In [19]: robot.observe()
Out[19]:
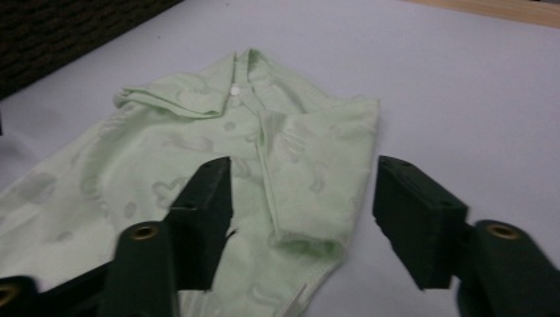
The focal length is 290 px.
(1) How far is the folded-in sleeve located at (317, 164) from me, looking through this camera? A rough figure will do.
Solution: approximately 0.17 meters
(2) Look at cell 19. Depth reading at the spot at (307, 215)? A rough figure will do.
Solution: approximately 0.15 meters
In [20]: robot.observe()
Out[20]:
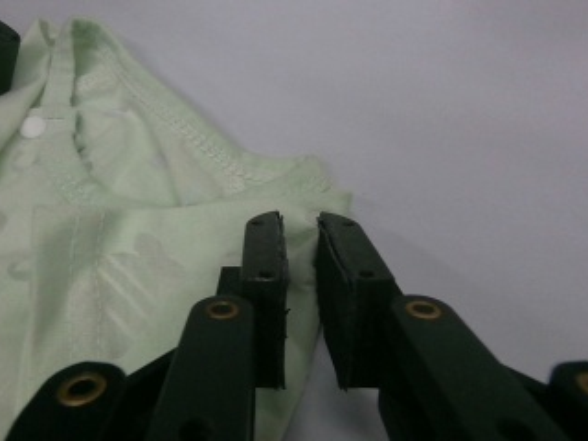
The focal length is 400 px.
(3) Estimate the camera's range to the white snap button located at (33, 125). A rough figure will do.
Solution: approximately 0.12 meters
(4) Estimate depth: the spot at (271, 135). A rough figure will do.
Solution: approximately 0.14 meters
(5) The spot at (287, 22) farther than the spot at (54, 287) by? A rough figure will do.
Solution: approximately 0.09 meters
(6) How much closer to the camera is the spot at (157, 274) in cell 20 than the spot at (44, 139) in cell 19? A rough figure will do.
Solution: 0.14 meters
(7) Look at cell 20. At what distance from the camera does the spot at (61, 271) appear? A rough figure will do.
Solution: approximately 0.09 meters
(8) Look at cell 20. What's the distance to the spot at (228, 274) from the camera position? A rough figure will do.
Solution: approximately 0.08 meters
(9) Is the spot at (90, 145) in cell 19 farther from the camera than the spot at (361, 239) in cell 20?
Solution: yes
